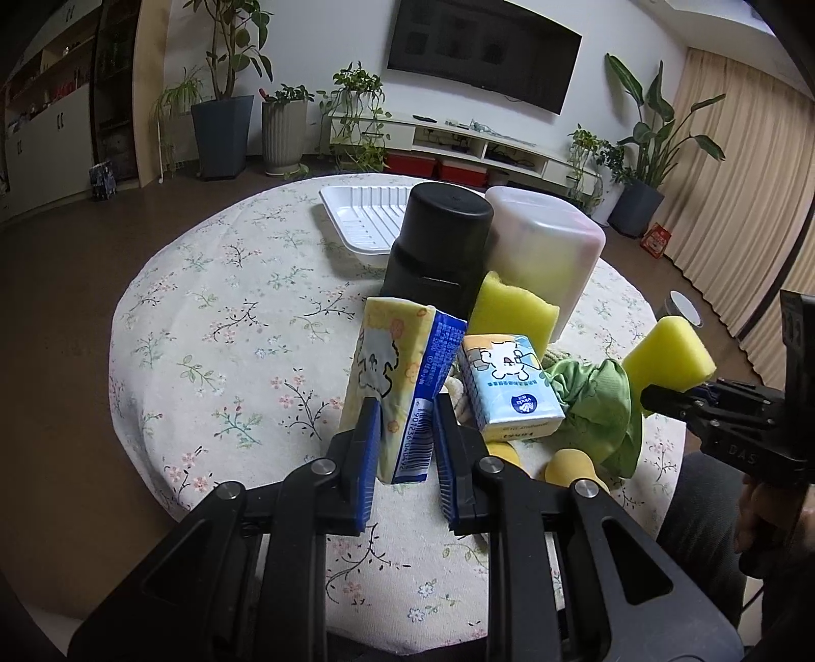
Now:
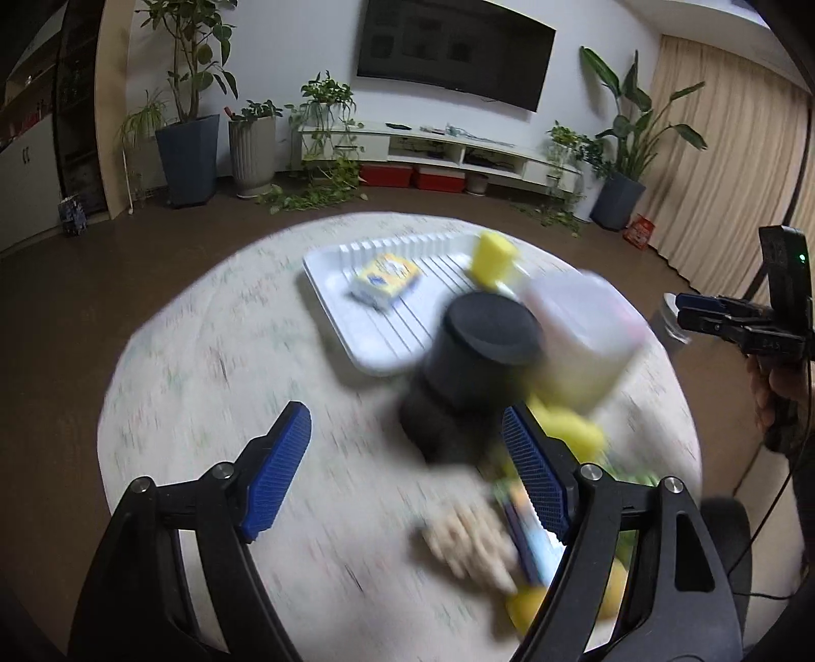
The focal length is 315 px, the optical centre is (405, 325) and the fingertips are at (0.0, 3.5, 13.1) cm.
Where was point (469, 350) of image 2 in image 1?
[428, 205]
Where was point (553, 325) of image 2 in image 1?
[508, 213]
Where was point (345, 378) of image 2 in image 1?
[339, 269]
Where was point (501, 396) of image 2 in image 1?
[460, 260]
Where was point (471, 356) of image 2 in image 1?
[430, 210]
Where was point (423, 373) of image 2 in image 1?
[397, 243]
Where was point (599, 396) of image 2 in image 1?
[561, 294]
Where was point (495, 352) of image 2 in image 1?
[452, 211]
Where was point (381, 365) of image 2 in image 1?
[368, 251]
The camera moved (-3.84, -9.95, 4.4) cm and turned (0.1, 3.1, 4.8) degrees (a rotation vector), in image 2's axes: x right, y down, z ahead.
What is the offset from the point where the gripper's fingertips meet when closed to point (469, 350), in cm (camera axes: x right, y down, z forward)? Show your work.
In image 1: (428, 205)
Lens distortion: small
Without the rotation = (428, 205) rotated by (-0.1, -3.1, -4.8) degrees = (401, 205)
Shift in y = 205 - 350 = -145 px
Pixels from centre = 205 - 325 = -120 px
Depth = (focal length * move down - pixels from centre * move ahead) / shift = (315 * (-9.95) - (-120) * 4.4) / (-145) = (-3134.25 - (-528)) / (-145) = -2606.25 / (-145) = 18.0 cm
Right of the camera = (x - centre x) * depth / focal length = (469 - 405) * 18.0 / 315 = 3.7 cm
Down from the camera = (y - centre y) * depth / focal length = (350 - 325) * 18.0 / 315 = 1.4 cm
Offset = (right, down, depth) - fingertips = (3.7, 1.4, 18.0) - (0.0, 3.5, 13.1) = (3.7, -2.1, 4.9) cm
If I closed now, would that point be between the fingertips? no
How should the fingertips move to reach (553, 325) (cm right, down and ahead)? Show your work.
In image 1: (508, 213)
Lens distortion: too large to triangulate
Depth ~ 19.3 cm
Right of the camera ~ 9.8 cm
Down from the camera ~ 0.0 cm
Offset = (right, down, depth) - fingertips = (9.8, 0.0, 19.3) - (0.0, 3.5, 13.1) = (9.8, -3.5, 6.2) cm
If I closed now, would that point be between the fingertips? no
